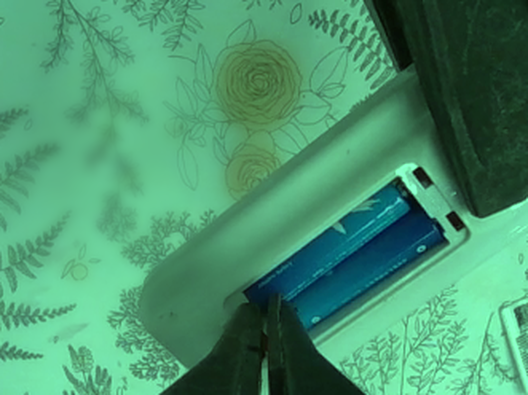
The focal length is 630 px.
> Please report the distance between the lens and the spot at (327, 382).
9.2 cm
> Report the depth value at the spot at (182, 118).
28.1 cm
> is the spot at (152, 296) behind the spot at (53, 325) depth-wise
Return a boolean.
false
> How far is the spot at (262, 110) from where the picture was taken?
28.7 cm
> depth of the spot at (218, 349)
10.7 cm
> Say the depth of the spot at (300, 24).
28.5 cm
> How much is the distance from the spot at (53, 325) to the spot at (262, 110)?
13.6 cm
